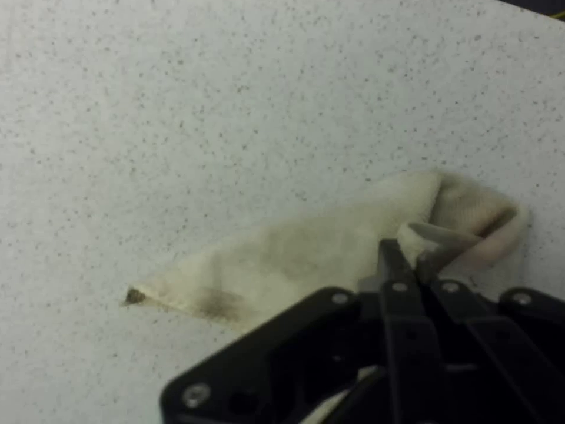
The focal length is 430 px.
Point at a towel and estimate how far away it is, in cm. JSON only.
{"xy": [234, 284], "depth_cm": 23.2}
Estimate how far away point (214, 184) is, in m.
0.230
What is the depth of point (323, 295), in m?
0.121
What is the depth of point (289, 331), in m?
0.106
